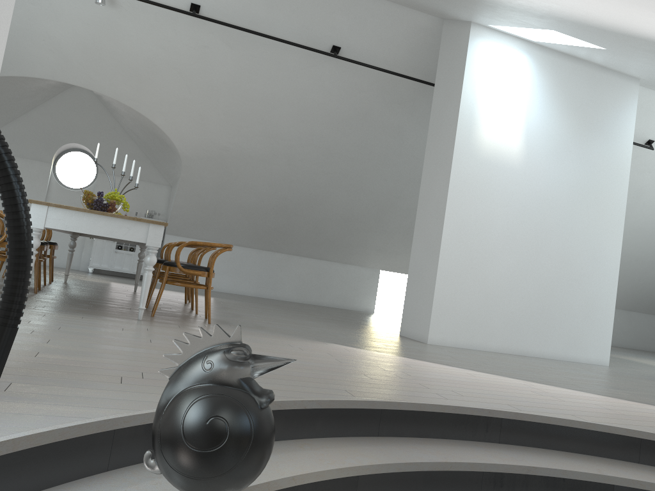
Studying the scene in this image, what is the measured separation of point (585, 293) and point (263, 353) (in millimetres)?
5046

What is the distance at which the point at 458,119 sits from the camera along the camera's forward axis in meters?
6.64

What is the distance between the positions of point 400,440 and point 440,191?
4.34m

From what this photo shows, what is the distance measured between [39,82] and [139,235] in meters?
5.16

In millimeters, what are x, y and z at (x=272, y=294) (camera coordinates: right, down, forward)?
(-1066, 1285, 11047)

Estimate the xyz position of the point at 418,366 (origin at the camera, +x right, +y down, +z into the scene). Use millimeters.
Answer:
(701, 1058, 4358)

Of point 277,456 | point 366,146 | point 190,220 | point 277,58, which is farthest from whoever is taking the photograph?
point 190,220

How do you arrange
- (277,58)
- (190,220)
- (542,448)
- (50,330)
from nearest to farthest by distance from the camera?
(542,448) → (50,330) → (277,58) → (190,220)

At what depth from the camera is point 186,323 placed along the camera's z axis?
4809 millimetres

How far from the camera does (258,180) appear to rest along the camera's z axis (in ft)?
31.2

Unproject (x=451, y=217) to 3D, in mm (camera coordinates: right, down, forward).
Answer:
(1442, -125, 6572)

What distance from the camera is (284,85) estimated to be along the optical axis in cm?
807

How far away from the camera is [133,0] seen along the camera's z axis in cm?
694

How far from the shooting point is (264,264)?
11012mm

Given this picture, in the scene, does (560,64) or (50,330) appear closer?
(50,330)

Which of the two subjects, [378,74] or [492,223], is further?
[378,74]

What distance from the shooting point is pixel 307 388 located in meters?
2.82

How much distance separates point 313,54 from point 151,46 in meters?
2.14

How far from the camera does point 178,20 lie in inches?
283

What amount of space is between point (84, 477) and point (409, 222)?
30.4 ft

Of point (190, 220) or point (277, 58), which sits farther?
point (190, 220)

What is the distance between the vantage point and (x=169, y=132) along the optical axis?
858 cm

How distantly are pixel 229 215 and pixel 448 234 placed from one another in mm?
4789
